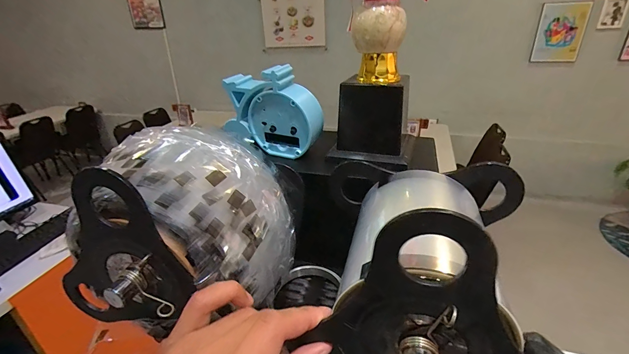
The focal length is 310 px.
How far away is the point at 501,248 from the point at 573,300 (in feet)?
1.61

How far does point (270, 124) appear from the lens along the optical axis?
0.39 meters

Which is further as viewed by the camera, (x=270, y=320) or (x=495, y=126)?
(x=495, y=126)

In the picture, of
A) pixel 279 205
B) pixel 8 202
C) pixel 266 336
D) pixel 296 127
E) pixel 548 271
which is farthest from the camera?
pixel 548 271

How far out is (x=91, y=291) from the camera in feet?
0.86

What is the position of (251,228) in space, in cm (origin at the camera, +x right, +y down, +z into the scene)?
(-4.8, 3.9, 24.0)

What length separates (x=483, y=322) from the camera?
16.7cm

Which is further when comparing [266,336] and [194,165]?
[194,165]

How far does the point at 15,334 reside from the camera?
125.7cm

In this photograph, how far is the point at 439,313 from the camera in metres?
0.17

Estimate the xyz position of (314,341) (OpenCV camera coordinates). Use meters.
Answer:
(0.000, 0.110, 0.209)

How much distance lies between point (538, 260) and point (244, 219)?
103.26 inches

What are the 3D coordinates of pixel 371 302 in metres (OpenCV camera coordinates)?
(0.033, 0.072, 0.181)

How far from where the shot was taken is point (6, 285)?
101.6 cm

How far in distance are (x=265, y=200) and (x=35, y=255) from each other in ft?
4.19

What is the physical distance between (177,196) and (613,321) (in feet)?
7.98

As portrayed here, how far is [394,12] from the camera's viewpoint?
31.4cm

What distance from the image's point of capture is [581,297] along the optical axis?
6.239 ft

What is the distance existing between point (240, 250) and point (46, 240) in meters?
1.29

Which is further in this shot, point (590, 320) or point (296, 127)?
point (590, 320)

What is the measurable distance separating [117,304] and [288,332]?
0.13 meters

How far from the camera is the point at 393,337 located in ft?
0.62

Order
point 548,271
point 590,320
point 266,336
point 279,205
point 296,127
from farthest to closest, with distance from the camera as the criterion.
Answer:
point 548,271, point 590,320, point 296,127, point 279,205, point 266,336
